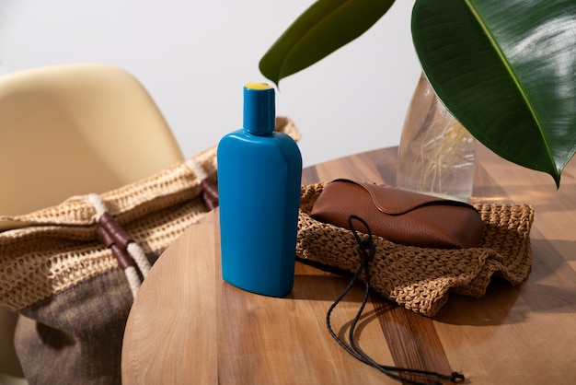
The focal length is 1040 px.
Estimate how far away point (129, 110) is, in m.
1.39
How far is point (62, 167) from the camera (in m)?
1.33
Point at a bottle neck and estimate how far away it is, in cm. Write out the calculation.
Location: (259, 110)
Edge pixels: (258, 84), (260, 134)
Apparent size = √((260 - 258)² + (134 - 84)²) = 50 px
Actual size ≈ 4.4 cm
Distance = focal length · actual size / apparent size = 1040 · 4.4 / 50 = 91.5 cm
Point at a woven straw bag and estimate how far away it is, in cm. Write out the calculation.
Location: (423, 263)
Edge pixels: (296, 250), (530, 260)
Apparent size = √((530 - 296)² + (260 - 250)²) = 234 px
Actual size ≈ 21.3 cm
Distance = focal length · actual size / apparent size = 1040 · 21.3 / 234 = 94.7 cm
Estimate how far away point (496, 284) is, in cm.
97.0
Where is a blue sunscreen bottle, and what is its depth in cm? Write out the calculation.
Location: (259, 199)
Edge pixels: (258, 83), (259, 293)
Apparent size = √((259 - 258)² + (293 - 83)²) = 210 px
Actual size ≈ 18.6 cm
Distance = focal length · actual size / apparent size = 1040 · 18.6 / 210 = 92.1 cm
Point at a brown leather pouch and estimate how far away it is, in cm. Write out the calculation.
Location: (401, 214)
Edge pixels: (316, 199), (482, 230)
Apparent size = √((482 - 316)² + (230 - 199)²) = 169 px
Actual size ≈ 15.8 cm
Distance = focal length · actual size / apparent size = 1040 · 15.8 / 169 = 97.2 cm
